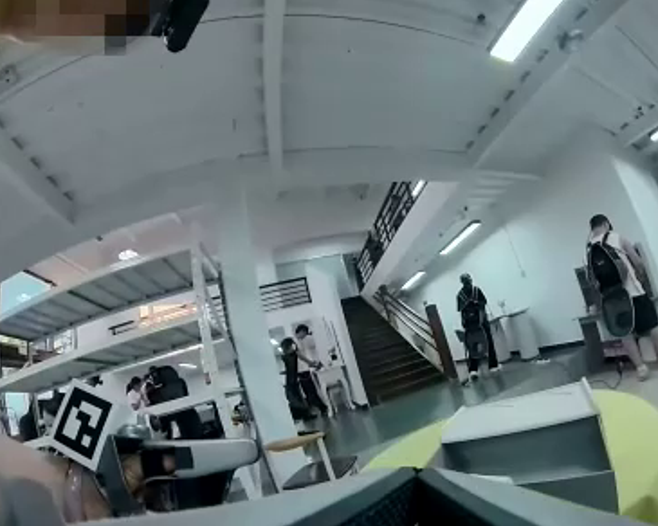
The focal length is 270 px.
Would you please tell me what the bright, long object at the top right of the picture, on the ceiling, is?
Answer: A ceiling light
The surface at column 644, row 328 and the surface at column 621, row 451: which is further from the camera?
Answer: the surface at column 644, row 328
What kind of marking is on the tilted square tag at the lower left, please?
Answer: A black-and-white fiducial marker pattern
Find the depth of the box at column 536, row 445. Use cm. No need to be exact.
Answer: about 24 cm
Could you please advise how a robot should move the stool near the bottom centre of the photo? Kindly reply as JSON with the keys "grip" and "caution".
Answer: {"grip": "Hold it firmly by a solid part of its frame and lift it evenly", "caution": "Keep it upright and clear of the nearby pillar and table"}
